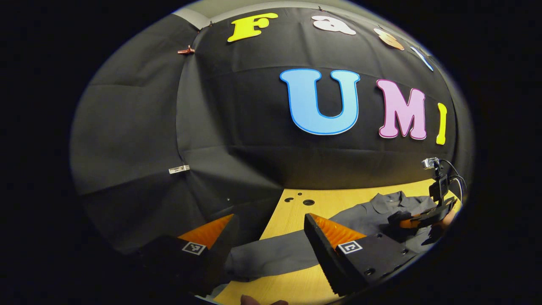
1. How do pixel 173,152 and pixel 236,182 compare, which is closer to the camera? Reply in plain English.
I'd say pixel 173,152.
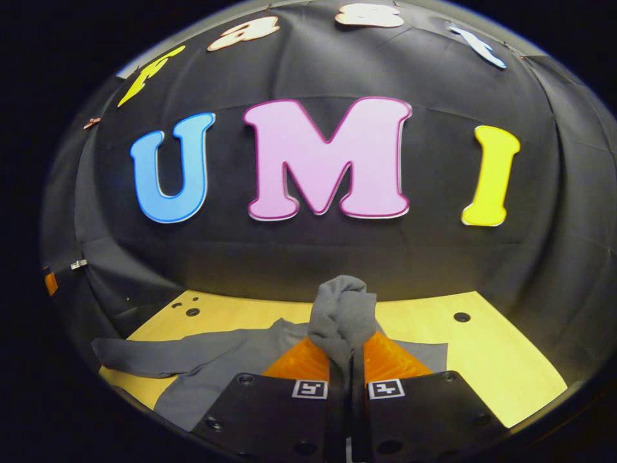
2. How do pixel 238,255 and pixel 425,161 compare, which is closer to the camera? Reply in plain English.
I'd say pixel 425,161.
